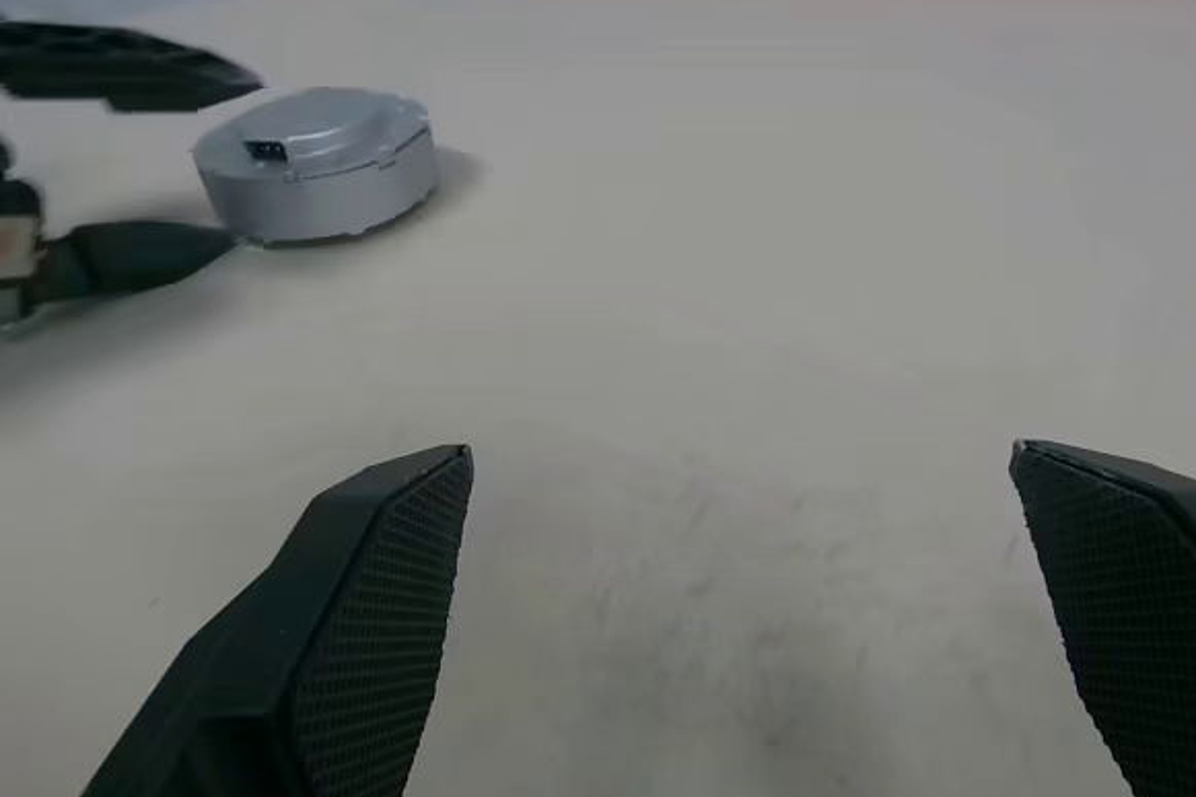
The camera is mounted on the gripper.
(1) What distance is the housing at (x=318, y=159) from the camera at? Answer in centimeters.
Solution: 28.0 centimeters or so.
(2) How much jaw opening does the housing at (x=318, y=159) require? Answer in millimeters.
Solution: That'd be about 81 millimeters.
